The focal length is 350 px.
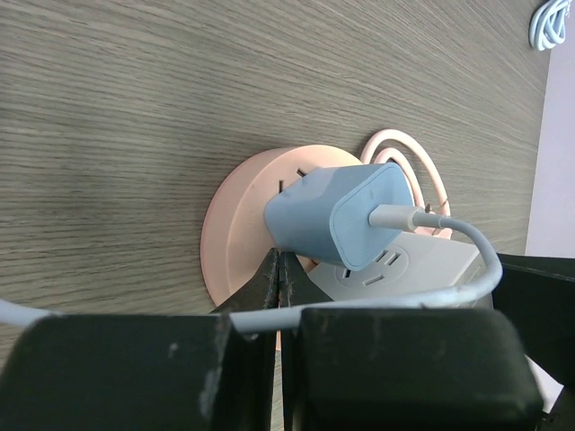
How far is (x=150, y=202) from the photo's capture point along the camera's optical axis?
14.4 cm

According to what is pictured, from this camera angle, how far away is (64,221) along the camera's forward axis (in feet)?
0.41

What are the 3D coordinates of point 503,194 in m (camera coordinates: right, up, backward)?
(0.291, 0.031, -0.473)

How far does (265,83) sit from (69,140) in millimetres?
95

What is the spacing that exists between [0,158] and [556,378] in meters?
0.22

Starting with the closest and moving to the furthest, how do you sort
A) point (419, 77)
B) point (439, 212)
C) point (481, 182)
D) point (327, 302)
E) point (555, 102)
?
point (327, 302) → point (419, 77) → point (439, 212) → point (481, 182) → point (555, 102)

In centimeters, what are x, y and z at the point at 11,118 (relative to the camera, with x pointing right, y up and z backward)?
(-8.8, 3.1, -11.1)

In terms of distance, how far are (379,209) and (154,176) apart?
9.1 cm

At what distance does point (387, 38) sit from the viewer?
24.7 centimetres

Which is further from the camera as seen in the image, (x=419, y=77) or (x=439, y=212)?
(x=439, y=212)

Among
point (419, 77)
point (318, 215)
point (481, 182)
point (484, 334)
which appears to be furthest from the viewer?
point (481, 182)

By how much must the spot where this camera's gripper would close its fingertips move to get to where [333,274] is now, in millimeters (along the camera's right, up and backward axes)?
(23, -6, -1)

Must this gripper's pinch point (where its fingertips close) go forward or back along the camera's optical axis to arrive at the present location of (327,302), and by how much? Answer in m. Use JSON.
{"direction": "back", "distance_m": 0.057}

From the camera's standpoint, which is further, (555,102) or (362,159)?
(555,102)

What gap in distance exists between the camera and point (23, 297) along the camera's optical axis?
11.8 cm

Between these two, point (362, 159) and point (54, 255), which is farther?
point (362, 159)

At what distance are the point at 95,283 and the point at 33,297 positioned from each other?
0.064 ft

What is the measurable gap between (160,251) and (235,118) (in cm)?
7.1

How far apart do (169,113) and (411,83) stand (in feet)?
0.67

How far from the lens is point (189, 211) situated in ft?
0.51

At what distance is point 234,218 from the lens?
5.44 inches

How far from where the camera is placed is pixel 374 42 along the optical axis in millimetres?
237

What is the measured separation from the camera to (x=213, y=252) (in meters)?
0.15

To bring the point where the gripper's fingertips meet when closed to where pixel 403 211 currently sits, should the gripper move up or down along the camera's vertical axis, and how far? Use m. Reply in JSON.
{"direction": "up", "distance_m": 0.020}

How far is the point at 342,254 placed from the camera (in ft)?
0.40

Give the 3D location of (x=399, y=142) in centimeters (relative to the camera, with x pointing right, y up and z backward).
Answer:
(8.6, 5.8, -27.1)

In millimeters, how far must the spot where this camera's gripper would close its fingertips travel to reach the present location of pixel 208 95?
80
